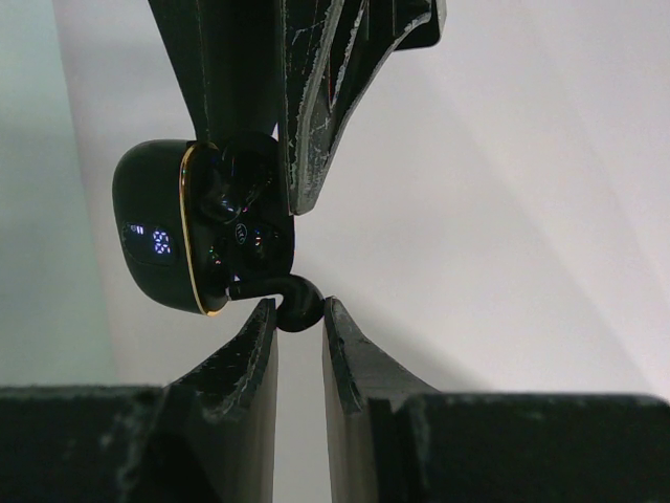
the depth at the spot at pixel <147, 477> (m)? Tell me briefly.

About 0.030 meters from the camera.

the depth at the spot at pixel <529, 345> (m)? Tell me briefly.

About 0.619 meters from the camera.

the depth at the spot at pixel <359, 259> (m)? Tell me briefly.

About 0.604 meters from the camera.

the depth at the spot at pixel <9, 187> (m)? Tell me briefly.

About 0.419 meters from the camera.

